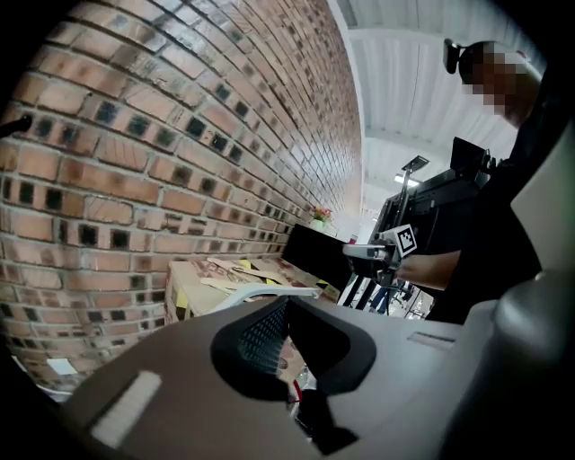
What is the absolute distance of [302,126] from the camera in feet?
1.766

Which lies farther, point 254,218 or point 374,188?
point 374,188

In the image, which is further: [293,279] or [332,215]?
[332,215]

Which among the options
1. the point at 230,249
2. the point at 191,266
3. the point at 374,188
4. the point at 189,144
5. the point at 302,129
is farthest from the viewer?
the point at 374,188

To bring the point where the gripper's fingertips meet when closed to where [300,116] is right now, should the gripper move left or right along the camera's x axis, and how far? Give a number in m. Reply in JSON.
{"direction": "right", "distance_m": 0.060}

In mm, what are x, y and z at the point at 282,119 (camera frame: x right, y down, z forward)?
(-11, -423, 439)

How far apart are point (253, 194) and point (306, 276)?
47.0 cm

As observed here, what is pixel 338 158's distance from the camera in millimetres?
1039

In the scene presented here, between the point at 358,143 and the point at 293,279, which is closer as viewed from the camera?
the point at 293,279

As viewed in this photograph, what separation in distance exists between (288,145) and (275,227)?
0.388m

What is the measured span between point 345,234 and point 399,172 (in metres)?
2.320

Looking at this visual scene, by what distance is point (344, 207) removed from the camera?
6.325 ft

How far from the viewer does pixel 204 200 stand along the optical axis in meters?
0.342

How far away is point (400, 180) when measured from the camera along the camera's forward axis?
1.898 m

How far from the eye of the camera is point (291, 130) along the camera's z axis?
19.66 inches

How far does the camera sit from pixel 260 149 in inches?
16.65

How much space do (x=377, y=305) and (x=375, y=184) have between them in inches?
108.70

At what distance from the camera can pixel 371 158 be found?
2341 millimetres

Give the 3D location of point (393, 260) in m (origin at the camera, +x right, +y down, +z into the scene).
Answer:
(0.253, 0.074, 0.263)

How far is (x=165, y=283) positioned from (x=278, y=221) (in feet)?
1.731

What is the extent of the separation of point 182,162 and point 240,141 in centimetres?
17.9

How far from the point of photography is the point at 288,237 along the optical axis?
0.821m

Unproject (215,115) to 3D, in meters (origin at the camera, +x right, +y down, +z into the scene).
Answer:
(-0.180, -0.293, 0.263)

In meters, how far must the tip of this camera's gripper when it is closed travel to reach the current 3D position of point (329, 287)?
0.600

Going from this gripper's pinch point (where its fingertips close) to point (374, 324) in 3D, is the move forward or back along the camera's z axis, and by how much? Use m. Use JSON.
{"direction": "back", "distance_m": 0.057}

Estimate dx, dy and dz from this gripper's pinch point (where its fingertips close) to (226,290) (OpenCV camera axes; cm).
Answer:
(-15.3, 9.9, 19.5)

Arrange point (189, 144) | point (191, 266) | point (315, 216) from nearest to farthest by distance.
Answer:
point (189, 144), point (191, 266), point (315, 216)
